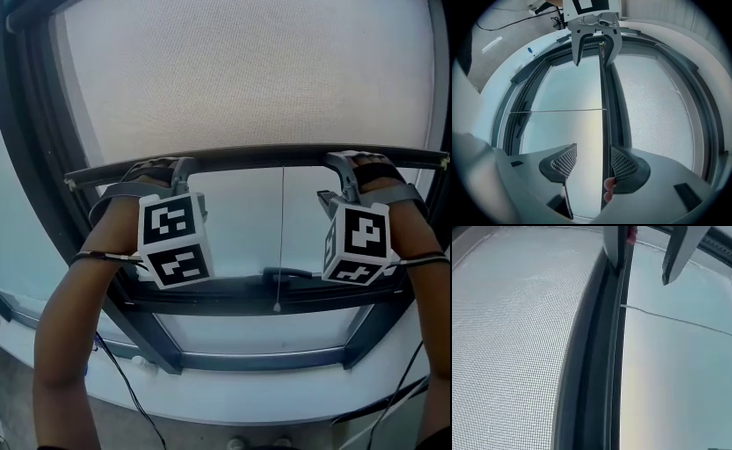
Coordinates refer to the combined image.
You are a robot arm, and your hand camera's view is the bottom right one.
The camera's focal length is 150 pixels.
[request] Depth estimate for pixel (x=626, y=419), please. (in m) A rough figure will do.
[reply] 0.16 m.
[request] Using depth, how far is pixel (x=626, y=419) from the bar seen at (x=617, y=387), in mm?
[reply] 82 mm.
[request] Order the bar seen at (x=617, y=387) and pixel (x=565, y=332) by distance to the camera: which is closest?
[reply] The bar seen at (x=617, y=387).
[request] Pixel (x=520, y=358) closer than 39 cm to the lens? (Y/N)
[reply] Y.
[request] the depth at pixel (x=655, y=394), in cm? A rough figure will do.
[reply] 17 cm.
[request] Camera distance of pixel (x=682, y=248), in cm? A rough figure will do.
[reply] 15 cm.
